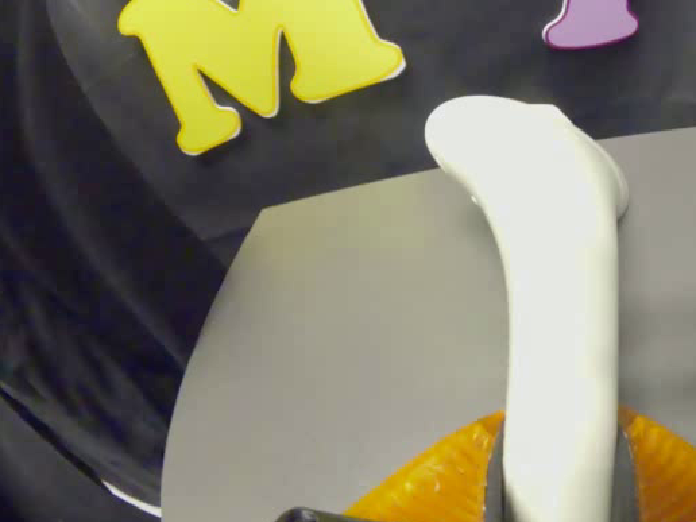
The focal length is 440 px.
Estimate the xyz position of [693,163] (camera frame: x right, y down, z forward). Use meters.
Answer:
(0.209, -0.073, 0.200)

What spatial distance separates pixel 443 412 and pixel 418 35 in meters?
0.530

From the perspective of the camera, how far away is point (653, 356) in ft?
0.434

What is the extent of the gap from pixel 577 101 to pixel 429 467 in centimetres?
65.3

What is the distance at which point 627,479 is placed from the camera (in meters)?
0.078

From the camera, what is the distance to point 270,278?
28.6 cm

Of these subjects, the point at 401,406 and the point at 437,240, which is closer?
the point at 401,406

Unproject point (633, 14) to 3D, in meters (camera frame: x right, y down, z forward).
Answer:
(0.352, -0.416, 0.423)

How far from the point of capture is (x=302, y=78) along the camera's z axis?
54.0 cm

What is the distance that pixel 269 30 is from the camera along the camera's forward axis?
48.8cm

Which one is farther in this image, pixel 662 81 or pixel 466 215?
pixel 662 81

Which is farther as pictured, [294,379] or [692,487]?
[294,379]

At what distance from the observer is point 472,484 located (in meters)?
0.095

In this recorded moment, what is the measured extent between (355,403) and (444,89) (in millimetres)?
525

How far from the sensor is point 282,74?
0.536 m

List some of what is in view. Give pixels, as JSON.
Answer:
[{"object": "white garment steamer", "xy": [553, 319]}]

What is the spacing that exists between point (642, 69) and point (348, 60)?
0.439 metres

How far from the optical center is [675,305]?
0.467 ft
